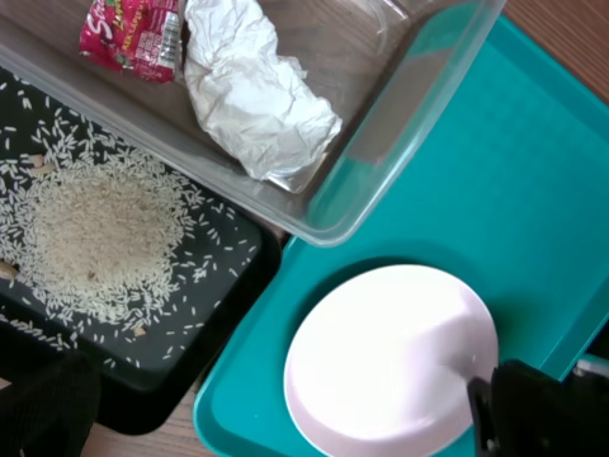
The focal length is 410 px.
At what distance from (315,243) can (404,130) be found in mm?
80

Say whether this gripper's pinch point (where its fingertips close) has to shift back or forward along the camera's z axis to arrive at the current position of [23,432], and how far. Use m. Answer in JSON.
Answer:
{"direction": "back", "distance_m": 0.026}

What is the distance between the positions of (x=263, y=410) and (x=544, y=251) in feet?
0.95

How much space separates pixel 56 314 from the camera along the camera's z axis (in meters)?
0.30

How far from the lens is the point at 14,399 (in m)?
0.07

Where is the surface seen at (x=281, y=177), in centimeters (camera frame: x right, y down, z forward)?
(-1.7, -3.7, 29.7)

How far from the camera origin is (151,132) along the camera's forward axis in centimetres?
22.4

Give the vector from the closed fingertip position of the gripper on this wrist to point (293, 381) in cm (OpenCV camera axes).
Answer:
(-0.7, 9.6, 25.6)

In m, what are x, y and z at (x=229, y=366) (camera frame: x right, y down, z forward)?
(-0.063, 0.114, 0.340)

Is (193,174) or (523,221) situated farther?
(523,221)

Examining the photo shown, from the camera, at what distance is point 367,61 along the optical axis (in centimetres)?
30.6

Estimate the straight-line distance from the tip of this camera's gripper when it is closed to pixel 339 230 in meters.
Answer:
0.14

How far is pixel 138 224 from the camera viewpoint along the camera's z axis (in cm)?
29.9

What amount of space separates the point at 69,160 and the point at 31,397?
25.0 cm

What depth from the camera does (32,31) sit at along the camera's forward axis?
0.26 metres

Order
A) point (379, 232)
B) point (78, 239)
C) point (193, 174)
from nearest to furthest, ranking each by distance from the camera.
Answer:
point (193, 174) → point (78, 239) → point (379, 232)

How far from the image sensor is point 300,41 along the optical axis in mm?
293

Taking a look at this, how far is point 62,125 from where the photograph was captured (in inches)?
10.79

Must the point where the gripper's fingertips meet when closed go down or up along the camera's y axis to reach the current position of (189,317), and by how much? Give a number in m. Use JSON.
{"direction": "down", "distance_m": 0.037}

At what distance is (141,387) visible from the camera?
1.083 feet

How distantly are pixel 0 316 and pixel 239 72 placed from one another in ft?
0.81

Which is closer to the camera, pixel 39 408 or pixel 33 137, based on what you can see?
pixel 39 408

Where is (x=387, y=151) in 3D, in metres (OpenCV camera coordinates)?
(0.048, -0.044, 0.238)

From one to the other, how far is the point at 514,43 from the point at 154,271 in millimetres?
324

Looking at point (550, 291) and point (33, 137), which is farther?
point (550, 291)

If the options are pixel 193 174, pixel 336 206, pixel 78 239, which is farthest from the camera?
pixel 78 239

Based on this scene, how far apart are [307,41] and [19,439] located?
0.942 feet
